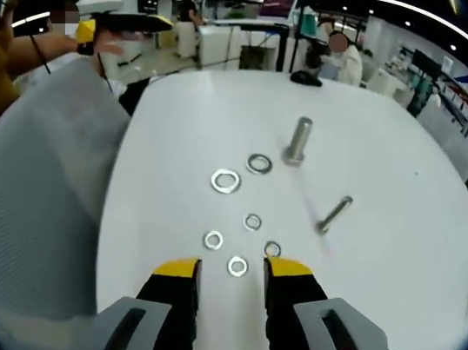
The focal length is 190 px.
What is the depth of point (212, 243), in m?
0.165
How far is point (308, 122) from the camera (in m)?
0.192
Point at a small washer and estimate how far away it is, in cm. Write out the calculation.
Position in the image: (223, 173)
Edges: (212, 174), (238, 187)
Apparent size = sqrt((238 - 212)^2 + (187 - 174)^2) = 29 px
Real size ≈ 3.4 cm
Depth = focal length * real size / apparent size = 190 * 3.4 / 29 = 22.3 cm
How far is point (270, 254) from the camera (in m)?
0.158
